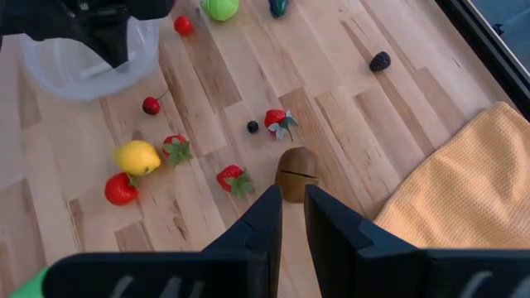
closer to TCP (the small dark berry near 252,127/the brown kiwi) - the brown kiwi
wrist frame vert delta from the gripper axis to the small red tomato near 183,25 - up 8.9 centimeters
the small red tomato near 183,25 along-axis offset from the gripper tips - 32.8 centimeters
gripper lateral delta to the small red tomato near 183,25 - left 13.5 centimeters
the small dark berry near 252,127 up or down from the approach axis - down
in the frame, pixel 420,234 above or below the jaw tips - below
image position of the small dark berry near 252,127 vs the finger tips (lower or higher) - higher
